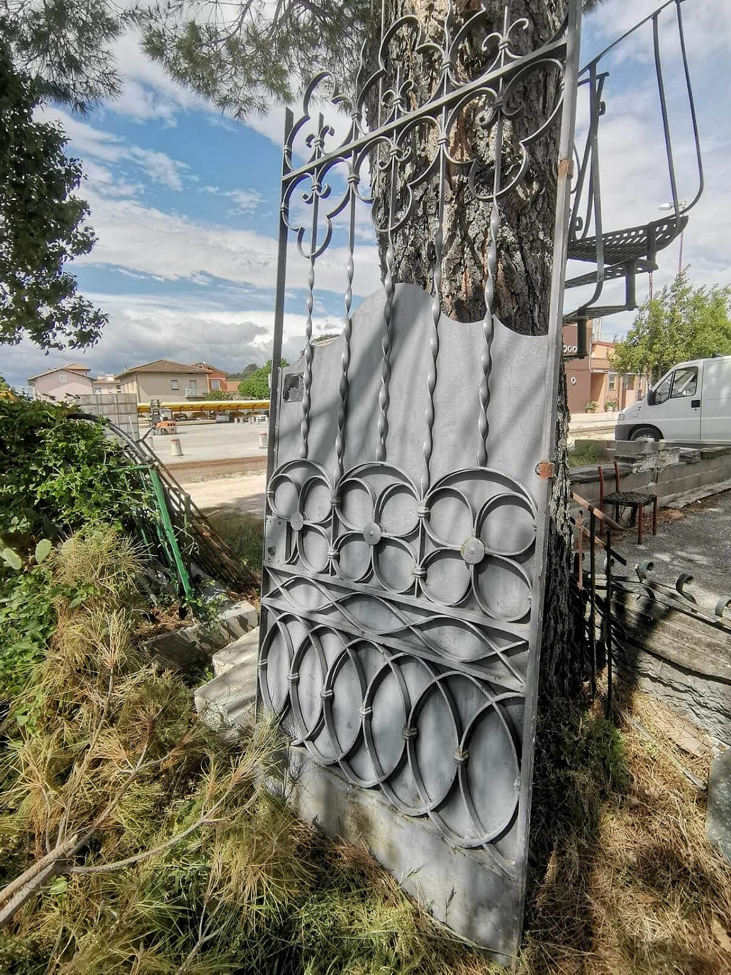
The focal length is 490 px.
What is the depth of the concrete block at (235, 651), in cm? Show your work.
Edge pixels: (212, 668), (258, 640)
Real size ≈ 30.8 cm
Size in pixels = sqrt((258 - 212)^2 + (668 - 640)^2) = 54 px
Depth = focal length * real size / size in pixels = 490 * 30.8 / 54 = 279.5 cm
